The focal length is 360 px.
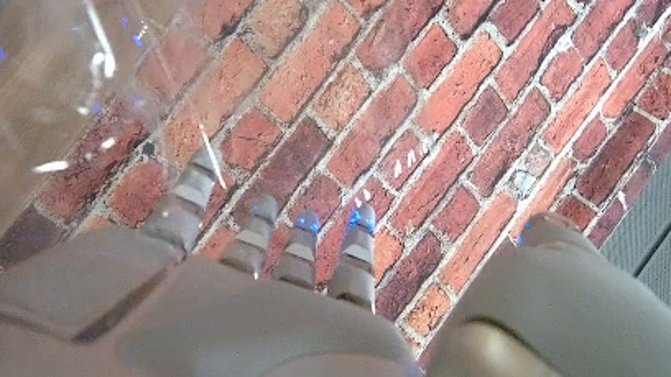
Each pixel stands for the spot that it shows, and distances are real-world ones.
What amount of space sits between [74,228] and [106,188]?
0.07 meters

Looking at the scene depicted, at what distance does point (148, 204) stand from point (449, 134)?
0.48 m

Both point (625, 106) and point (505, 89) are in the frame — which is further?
point (625, 106)

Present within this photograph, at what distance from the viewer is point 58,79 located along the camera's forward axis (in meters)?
0.35

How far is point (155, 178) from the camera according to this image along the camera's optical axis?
510 mm

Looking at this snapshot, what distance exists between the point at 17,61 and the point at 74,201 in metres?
0.25

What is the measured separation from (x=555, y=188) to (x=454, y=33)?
0.33m

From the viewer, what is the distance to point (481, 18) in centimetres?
60.4

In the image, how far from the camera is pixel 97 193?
1.619 feet

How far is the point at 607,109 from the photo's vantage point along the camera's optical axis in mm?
707

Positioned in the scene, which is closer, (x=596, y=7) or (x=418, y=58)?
(x=418, y=58)

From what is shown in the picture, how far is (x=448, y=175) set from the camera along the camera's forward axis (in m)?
0.63

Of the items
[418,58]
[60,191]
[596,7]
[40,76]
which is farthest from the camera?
[596,7]

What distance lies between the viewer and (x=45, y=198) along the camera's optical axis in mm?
478

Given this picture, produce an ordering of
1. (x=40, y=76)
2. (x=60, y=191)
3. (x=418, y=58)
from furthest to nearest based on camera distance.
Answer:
1. (x=418, y=58)
2. (x=60, y=191)
3. (x=40, y=76)

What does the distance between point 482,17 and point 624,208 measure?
43.5 cm

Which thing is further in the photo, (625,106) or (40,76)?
(625,106)

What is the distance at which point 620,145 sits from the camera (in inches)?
28.26

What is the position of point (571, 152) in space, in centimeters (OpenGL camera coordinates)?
(43.8, 6.2, -69.6)

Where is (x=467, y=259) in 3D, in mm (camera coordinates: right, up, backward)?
(236, -118, -662)

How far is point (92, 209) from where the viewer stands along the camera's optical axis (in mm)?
495

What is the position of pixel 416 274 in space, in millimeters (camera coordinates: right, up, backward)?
(140, -137, -636)

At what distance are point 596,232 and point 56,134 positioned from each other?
87.4 cm
